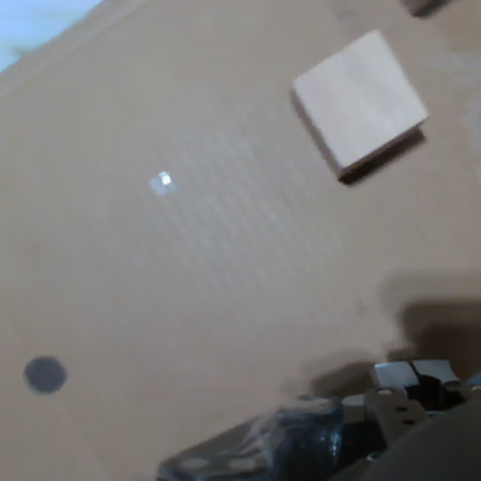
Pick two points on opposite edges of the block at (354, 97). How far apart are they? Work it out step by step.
Actual span ≈ 5.2 cm
Edge pixels: (329, 58), (387, 149)
Apparent span = √((387 - 329)² + (149 - 58)²) = 108 px
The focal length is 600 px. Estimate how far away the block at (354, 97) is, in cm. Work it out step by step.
Distance = focal length · actual span / apparent span = 600 · 5.2 / 108 = 28.9 cm
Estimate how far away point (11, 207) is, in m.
0.340
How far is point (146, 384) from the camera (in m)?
0.338
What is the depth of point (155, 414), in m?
0.338
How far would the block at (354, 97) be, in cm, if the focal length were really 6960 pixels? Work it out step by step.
Distance = focal length · actual span / apparent span = 6960 · 5.2 / 108 = 335.1 cm
